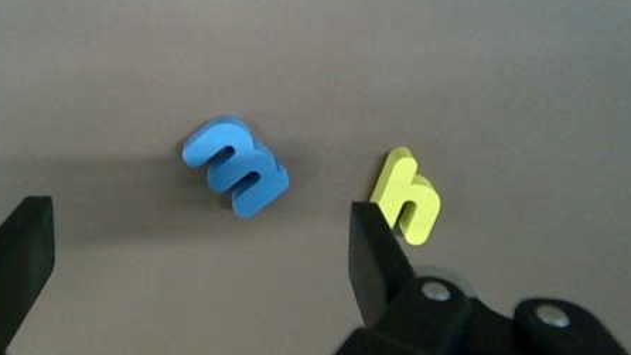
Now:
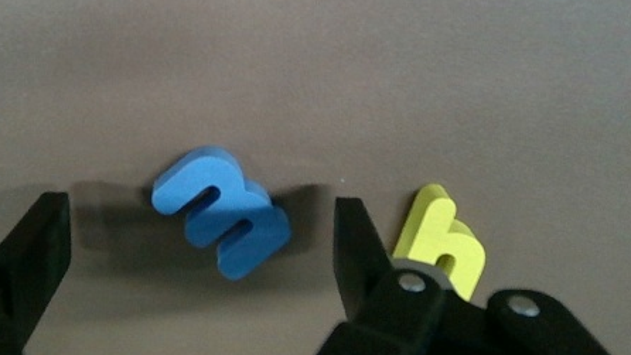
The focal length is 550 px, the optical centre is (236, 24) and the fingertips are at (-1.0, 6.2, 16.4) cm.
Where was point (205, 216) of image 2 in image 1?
[223, 169]
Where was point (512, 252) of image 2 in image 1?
[463, 200]
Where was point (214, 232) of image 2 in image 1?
[230, 181]
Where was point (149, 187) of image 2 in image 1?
[180, 145]
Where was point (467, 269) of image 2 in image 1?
[426, 212]
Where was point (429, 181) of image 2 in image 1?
[398, 145]
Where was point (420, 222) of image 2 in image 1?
[389, 176]
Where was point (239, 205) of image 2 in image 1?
[249, 161]
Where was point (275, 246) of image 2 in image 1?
[277, 193]
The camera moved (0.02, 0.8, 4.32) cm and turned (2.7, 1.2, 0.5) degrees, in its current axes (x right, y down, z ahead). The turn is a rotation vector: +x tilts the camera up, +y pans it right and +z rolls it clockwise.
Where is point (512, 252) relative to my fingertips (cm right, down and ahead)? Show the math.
Same point in image 1: (463, 200)
Lens distortion: small
With the camera's turn undone = (463, 200) rotated by (-2.7, -1.2, -0.5) degrees = (455, 225)
Shift in x = 455 - 512 = -57 px
Pixels from centre = 455 - 236 = 219 px
Depth = (focal length * move right - pixels from centre * move ahead) / shift = (550 * 0.02 - 219 * 4.32) / (-57) = (11 - 946.08) / (-57) = -935.08 / (-57) = 16.4 cm
Right of the camera = (x - centre x) * depth / focal length = (512 - 236) * 16.4 / 550 = 8.2 cm
Down from the camera = (y - centre y) * depth / focal length = (252 - 24) * 16.4 / 550 = 6.8 cm
From the fingertips = (right, down, depth) - fingertips = (8.2, 6.8, 16.4) - (-1.0, 6.2, 16.4) = (9.2, 0.6, 0.0) cm
Between the fingers? no
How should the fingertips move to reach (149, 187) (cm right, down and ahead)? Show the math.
Same point in image 1: (180, 145)
Lens distortion: small
With the camera's turn undone = (180, 145) rotated by (-2.7, -1.2, -0.5) degrees = (169, 173)
Shift in x = 169 - 149 = 20 px
Pixels from centre = 169 - 236 = -67 px
Depth = (focal length * move right - pixels from centre * move ahead) / shift = (550 * 0.02 - (-67) * 4.32) / 20 = (11 - (-289.44)) / 20 = 300.44 / 20 = 15.0 cm
Right of the camera = (x - centre x) * depth / focal length = (149 - 236) * 15.0 / 550 = -2.4 cm
Down from the camera = (y - centre y) * depth / focal length = (187 - 24) * 15.0 / 550 = 4.4 cm
From the fingertips = (right, down, depth) - fingertips = (-2.4, 4.4, 15.0) - (-1.0, 6.2, 16.4) = (-1.4, -1.8, -1.4) cm
Between the fingers? no
